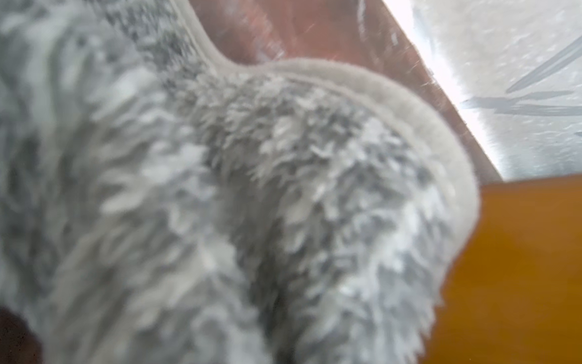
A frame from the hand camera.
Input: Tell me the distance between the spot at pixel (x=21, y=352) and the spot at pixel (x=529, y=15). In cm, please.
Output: 38.7 centimeters
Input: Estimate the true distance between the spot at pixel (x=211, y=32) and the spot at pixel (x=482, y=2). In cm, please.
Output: 26.6 centimeters
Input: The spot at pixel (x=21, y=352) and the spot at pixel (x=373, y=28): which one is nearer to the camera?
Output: The spot at pixel (x=21, y=352)
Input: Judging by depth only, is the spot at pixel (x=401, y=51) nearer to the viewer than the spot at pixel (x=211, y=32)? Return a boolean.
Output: False
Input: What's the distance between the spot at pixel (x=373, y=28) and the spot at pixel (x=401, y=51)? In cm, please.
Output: 4.9 centimeters
